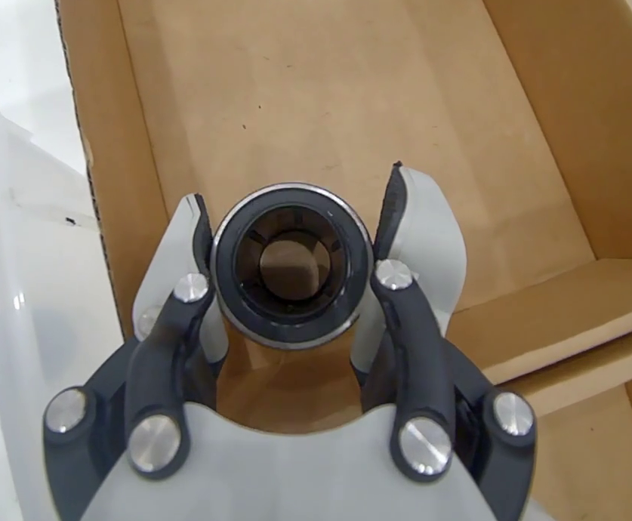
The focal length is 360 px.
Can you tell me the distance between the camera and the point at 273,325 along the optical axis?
0.108 metres

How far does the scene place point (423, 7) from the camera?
0.179 meters

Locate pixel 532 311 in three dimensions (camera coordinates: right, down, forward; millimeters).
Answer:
(87, 21, 149)

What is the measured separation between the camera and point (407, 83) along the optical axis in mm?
179

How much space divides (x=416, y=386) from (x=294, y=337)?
4.5 cm

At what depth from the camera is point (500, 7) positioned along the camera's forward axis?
0.554ft

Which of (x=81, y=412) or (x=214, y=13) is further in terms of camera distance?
(x=214, y=13)

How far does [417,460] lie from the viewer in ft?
0.198

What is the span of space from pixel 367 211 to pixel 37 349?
0.453 feet

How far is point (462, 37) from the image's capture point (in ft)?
0.587

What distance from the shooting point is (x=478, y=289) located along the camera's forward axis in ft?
0.593

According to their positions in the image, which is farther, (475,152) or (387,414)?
(475,152)

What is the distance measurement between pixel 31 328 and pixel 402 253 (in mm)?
95

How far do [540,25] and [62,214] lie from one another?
8.72 inches

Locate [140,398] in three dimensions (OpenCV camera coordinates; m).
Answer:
(-0.032, 0.025, 0.069)

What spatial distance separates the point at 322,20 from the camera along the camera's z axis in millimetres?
178

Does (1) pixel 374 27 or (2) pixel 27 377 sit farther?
(1) pixel 374 27

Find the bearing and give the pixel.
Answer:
(285,315)
